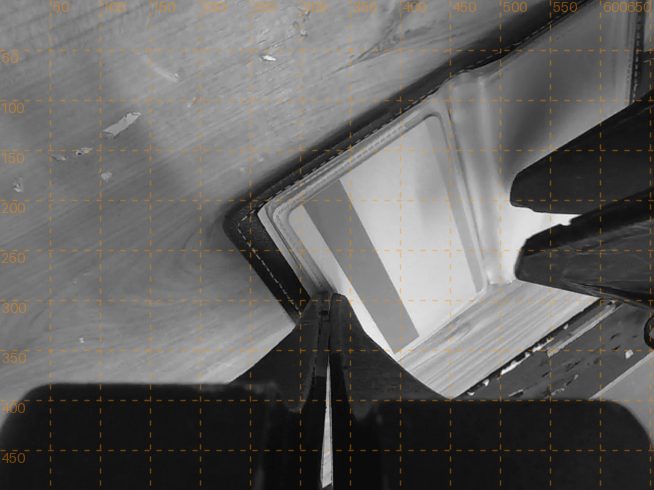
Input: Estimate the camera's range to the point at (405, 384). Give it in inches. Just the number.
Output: 3.1
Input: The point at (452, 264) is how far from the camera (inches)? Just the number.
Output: 6.6
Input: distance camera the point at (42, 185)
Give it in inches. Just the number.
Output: 4.0
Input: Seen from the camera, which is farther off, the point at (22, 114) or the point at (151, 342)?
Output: point at (151, 342)
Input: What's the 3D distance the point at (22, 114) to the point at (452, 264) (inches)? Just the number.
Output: 5.5
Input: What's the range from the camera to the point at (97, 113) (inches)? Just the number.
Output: 3.9
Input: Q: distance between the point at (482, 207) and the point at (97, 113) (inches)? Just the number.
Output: 4.8
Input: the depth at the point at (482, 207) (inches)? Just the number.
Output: 6.2
